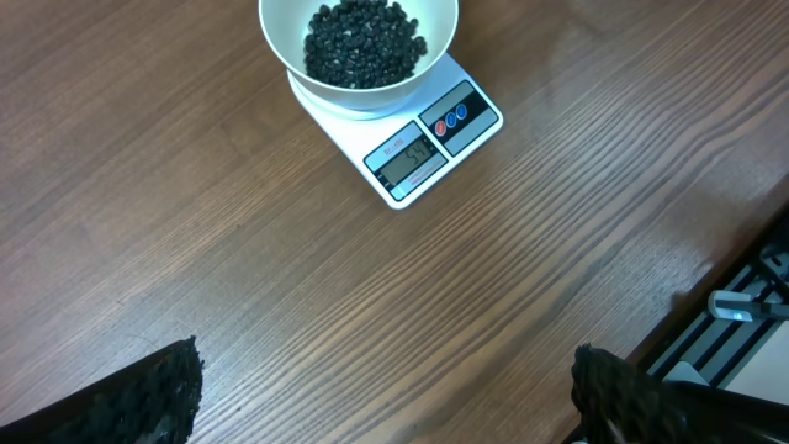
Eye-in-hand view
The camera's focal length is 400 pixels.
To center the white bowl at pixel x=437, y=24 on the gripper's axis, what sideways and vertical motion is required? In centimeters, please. 3.8 to the right, 7.6 up
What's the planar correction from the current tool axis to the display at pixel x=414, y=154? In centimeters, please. 1.8 to the right, 4.1 down
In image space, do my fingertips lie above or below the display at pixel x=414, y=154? below
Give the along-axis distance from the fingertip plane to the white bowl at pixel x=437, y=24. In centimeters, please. 35.0
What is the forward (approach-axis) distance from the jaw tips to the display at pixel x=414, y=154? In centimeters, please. 31.3
